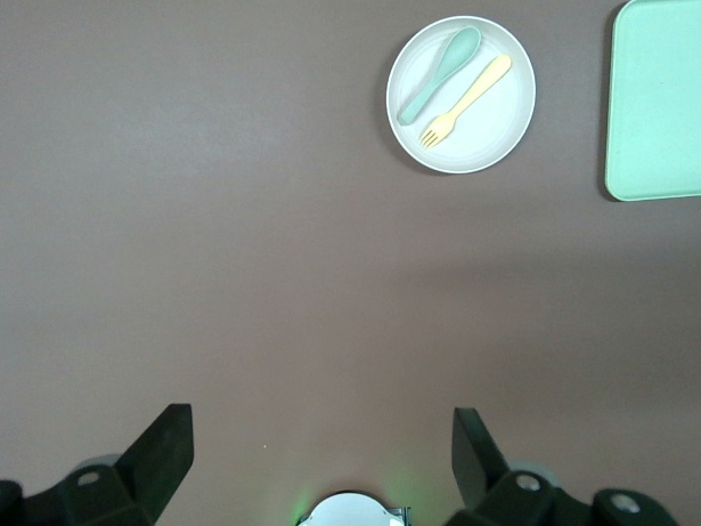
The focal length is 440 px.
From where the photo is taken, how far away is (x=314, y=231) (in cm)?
64.7

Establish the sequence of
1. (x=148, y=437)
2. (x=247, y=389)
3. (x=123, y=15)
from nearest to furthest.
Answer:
(x=148, y=437), (x=123, y=15), (x=247, y=389)

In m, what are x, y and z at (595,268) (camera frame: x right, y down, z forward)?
(0.369, 0.009, 0.661)

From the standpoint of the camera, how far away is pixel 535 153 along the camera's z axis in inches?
24.66

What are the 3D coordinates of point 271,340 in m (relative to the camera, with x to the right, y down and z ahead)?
(-0.122, 0.120, 0.684)

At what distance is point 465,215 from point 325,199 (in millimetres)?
205

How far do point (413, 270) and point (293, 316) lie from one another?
0.637ft

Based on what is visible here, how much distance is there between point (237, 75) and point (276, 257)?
0.840ft

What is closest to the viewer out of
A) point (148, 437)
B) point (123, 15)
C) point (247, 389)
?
point (148, 437)

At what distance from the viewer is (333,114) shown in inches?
24.15

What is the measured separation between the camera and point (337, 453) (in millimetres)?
727

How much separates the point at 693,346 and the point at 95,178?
942 mm

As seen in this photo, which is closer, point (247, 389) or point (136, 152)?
point (136, 152)

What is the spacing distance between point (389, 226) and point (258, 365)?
0.977 ft

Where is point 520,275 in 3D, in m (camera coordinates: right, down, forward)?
(0.256, 0.019, 0.663)

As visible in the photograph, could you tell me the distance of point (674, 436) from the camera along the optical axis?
72.1cm

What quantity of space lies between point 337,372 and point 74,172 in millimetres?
485

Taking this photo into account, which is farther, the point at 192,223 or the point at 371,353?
the point at 371,353

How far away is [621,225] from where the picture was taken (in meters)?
0.647

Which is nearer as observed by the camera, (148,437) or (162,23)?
(148,437)

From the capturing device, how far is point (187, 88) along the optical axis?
1.982 feet

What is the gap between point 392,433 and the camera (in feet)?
2.359

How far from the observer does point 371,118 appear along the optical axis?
61.5 centimetres
